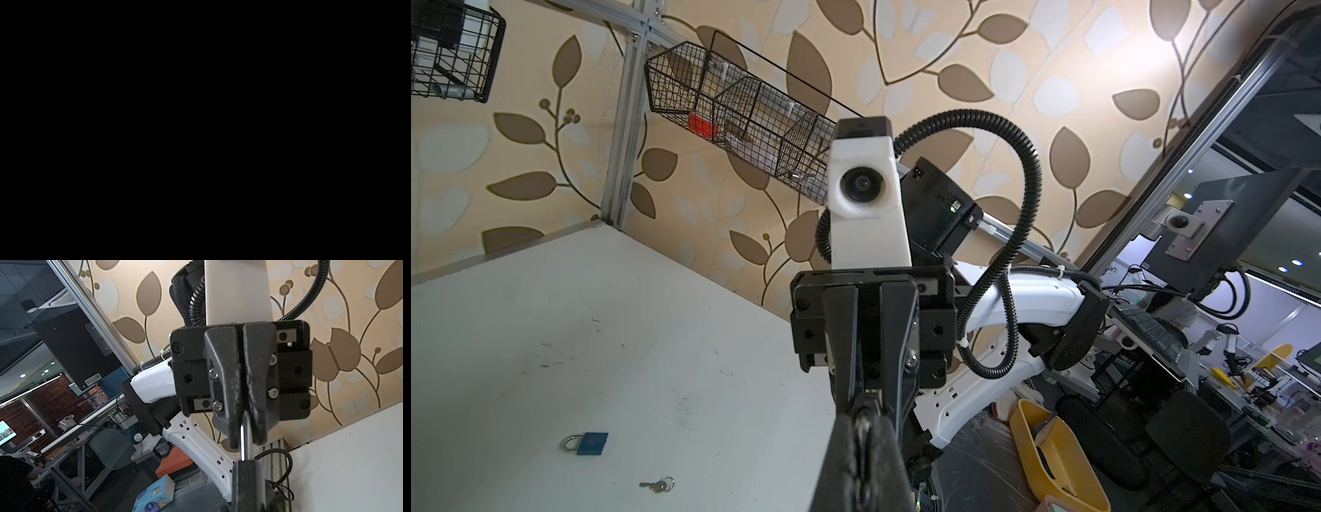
Input: How far is the dark padlock seen at (x=248, y=507) from where the picture was taken, in meters?
Output: 0.083
Input: How far is point (x=123, y=325) from where the picture was taken, in meters?
Output: 0.801
Input: How far is point (x=207, y=278) from where the picture was taken, in meters?
Output: 0.164
Input: How far is point (x=148, y=324) from where the picture was taken, in meters?
Output: 0.777
Input: How far is point (x=185, y=276) from where the picture was taken, in meters?
Output: 0.240
Input: How far is point (x=401, y=478) from where the picture was taken, in meters?
Output: 0.429
